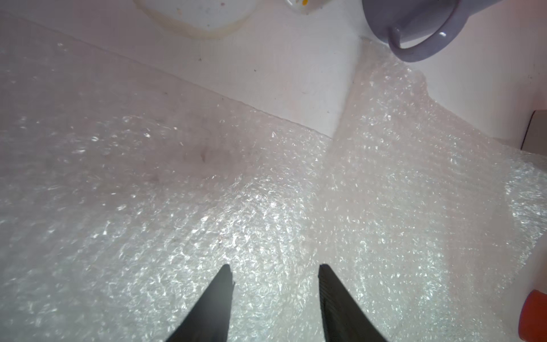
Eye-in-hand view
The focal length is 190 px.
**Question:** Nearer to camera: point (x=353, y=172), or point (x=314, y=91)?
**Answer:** Point (x=314, y=91).

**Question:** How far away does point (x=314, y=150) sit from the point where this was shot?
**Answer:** 16.9 cm.

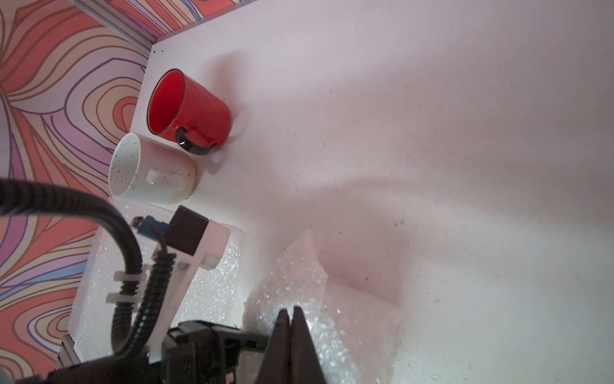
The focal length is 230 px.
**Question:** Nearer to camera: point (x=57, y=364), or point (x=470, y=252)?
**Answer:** Point (x=470, y=252).

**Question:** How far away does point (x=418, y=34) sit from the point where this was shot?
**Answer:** 24.3 cm.

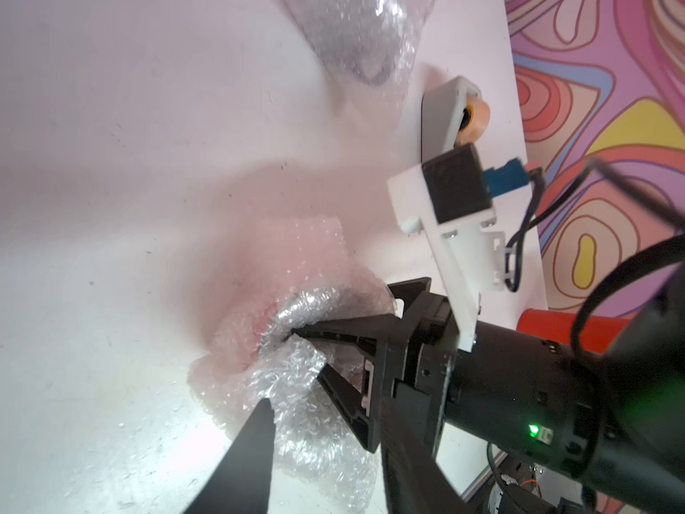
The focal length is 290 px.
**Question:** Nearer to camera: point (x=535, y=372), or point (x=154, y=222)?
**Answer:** Point (x=535, y=372).

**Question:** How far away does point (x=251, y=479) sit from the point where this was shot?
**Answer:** 6.8 cm.

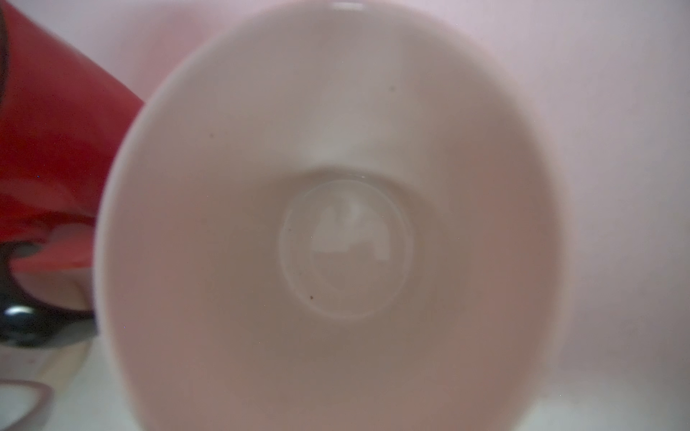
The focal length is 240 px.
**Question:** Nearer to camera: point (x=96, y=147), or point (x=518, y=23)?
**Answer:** Point (x=96, y=147).

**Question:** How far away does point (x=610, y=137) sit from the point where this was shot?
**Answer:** 12.2 cm.

